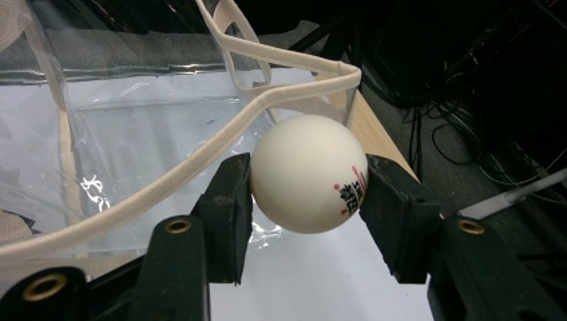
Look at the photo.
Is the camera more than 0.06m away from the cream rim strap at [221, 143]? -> yes
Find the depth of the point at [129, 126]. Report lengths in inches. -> 13.3in from the camera.
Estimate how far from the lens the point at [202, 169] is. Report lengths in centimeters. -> Roughly 13.2cm from the viewpoint.
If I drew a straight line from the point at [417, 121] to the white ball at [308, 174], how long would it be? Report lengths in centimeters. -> They're about 163.0cm apart.
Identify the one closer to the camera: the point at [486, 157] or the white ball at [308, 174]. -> The white ball at [308, 174] is closest.
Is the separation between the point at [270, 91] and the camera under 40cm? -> yes
